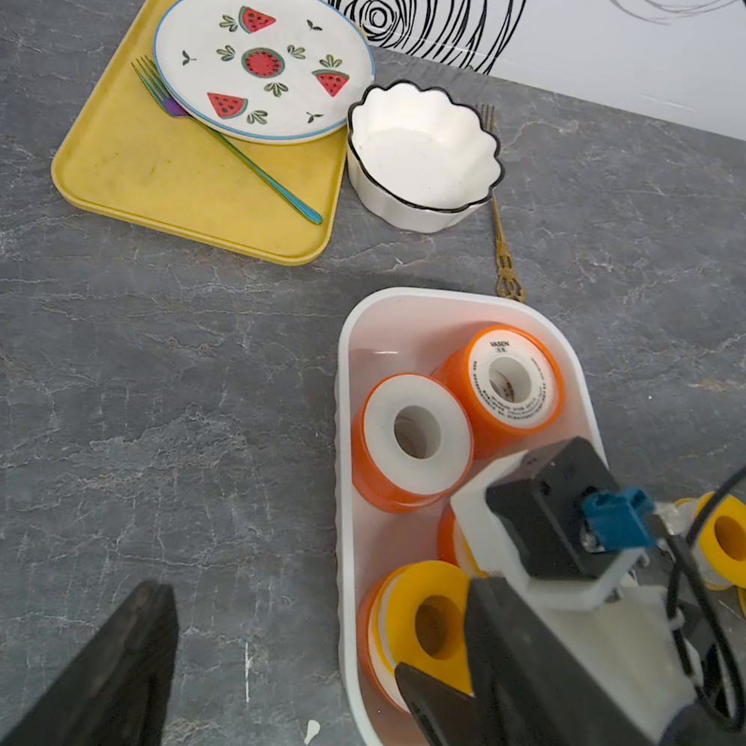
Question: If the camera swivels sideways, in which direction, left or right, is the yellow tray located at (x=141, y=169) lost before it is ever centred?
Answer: right

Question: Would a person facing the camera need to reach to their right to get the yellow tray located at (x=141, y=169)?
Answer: yes

